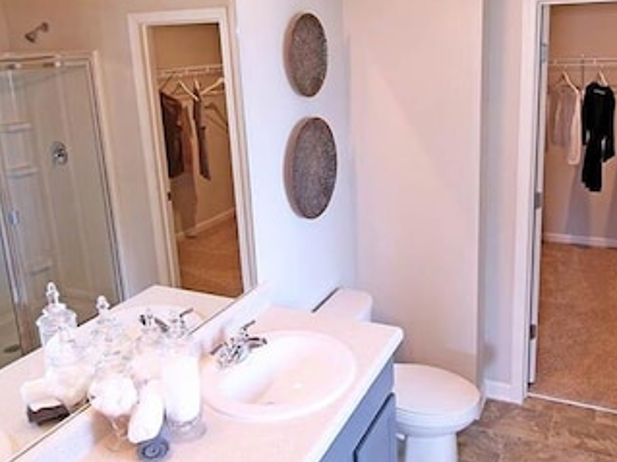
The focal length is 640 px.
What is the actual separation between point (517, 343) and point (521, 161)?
0.93 m

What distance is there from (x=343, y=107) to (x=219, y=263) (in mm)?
1147

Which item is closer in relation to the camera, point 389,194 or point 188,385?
point 188,385

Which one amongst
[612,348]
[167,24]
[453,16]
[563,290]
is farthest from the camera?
[563,290]

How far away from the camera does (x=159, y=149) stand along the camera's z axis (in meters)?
1.94

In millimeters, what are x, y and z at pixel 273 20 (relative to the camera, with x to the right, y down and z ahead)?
(-124, -786, 2432)

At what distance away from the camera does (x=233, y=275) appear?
7.47ft

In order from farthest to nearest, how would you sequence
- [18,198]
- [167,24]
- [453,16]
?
[453,16] → [167,24] → [18,198]

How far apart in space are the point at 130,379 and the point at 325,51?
1704 mm

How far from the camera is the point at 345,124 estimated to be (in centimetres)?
304

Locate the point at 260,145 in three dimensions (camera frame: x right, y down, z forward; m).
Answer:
(-0.17, -0.31, 2.41)

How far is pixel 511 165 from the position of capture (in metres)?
2.90

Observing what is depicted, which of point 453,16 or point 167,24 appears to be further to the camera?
point 453,16

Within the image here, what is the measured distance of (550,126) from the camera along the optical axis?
16.9 feet

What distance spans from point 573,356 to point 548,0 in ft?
6.67

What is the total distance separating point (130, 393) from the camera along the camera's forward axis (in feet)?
5.15

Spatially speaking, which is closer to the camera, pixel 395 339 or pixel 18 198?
pixel 18 198

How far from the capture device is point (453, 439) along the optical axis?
2.65 metres

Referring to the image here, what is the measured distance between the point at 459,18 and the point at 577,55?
9.24ft

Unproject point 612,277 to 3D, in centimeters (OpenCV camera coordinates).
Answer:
(238, 36, 482)

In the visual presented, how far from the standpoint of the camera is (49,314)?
5.23ft

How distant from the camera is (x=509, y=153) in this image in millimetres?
2899

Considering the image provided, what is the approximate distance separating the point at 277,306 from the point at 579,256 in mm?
3752
